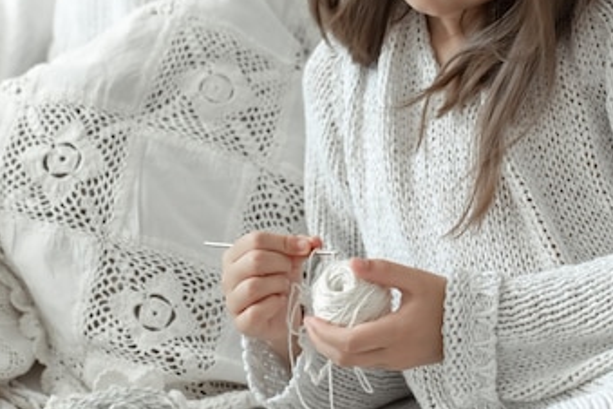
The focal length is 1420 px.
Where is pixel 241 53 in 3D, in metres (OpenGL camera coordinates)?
(-0.07, 0.16, -1.52)

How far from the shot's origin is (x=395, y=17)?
4.43ft

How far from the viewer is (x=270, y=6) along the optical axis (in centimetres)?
155

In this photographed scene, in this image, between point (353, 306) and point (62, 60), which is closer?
point (353, 306)

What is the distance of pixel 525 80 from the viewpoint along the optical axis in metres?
1.22

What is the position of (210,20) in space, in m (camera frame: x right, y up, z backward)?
(-0.10, 0.20, -1.51)

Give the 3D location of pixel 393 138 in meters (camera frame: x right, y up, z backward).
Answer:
(0.08, 0.06, -1.33)

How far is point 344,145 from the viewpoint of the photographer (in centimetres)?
138

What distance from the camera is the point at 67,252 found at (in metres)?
1.43

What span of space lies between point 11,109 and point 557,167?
57cm

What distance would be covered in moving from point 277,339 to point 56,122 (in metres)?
0.33

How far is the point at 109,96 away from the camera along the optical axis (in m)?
1.46

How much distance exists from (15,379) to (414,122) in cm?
50

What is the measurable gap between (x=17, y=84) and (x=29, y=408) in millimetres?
334

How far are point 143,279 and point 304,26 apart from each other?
34 cm

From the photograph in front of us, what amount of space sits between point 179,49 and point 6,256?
0.92 feet

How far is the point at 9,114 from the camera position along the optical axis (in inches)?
57.6

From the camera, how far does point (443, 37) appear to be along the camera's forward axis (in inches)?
52.4

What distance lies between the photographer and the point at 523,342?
3.87 ft

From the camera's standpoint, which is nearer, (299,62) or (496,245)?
(496,245)

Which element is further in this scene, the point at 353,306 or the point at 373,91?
the point at 373,91
